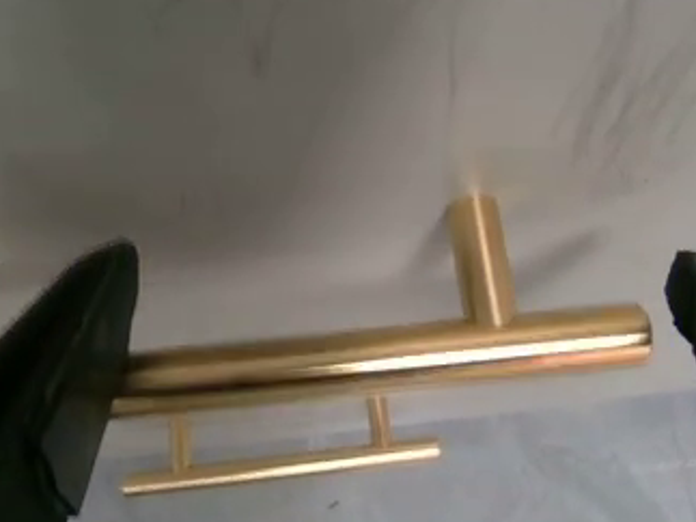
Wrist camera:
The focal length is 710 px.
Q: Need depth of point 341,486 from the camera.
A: 20.7 in.
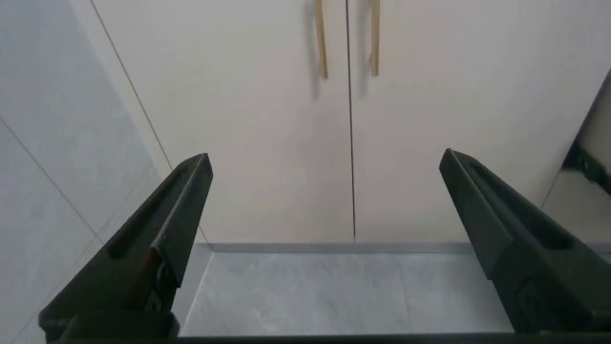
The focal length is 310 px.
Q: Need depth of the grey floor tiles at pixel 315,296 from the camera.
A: 32.3 in.
